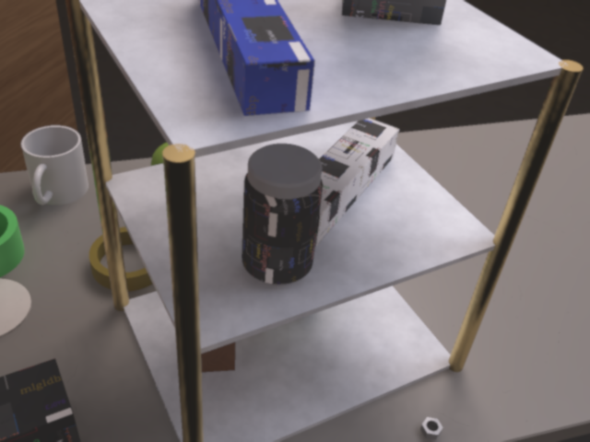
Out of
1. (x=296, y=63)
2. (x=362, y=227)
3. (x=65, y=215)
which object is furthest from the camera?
(x=65, y=215)

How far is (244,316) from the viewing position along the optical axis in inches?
21.18

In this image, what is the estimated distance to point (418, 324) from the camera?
0.795 meters

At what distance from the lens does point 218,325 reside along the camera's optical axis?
529mm

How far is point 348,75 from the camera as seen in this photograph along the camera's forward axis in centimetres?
47.0

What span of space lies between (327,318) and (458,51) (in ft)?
1.265

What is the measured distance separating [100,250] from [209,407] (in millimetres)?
272

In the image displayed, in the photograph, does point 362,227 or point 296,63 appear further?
point 362,227

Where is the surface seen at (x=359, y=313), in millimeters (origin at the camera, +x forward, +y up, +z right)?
(802, -114, 79)

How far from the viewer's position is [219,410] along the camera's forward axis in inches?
26.94

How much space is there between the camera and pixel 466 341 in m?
0.716

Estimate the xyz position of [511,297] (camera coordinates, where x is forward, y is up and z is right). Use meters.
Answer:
(0.850, -0.100, 0.282)

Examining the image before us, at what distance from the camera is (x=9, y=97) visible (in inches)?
58.19

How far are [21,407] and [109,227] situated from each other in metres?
0.199

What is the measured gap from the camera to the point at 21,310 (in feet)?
2.520

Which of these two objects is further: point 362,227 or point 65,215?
point 65,215

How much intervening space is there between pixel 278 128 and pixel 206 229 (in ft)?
0.746

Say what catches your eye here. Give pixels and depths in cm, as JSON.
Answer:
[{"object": "nut", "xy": [430, 433], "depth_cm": 67.8}]
